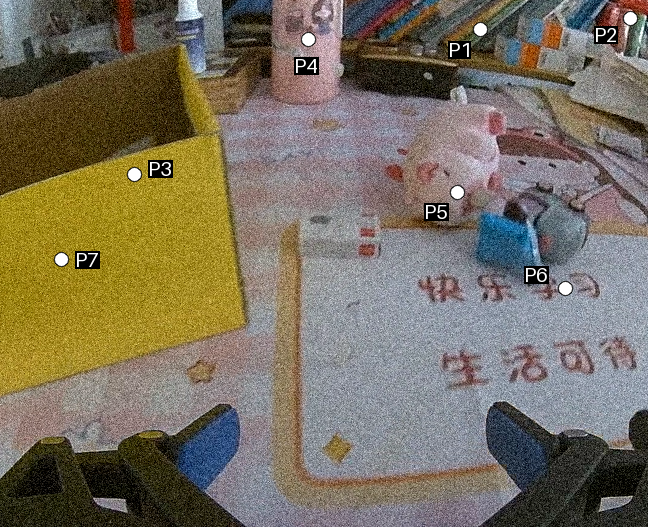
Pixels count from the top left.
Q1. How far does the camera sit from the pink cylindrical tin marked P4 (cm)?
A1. 46.7

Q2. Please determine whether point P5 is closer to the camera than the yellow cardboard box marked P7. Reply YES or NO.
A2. NO

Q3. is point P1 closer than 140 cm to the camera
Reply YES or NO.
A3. YES

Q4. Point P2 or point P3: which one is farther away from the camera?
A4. point P2

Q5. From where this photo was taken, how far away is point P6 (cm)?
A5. 27.7

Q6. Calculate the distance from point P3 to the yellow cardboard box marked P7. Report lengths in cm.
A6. 5.3

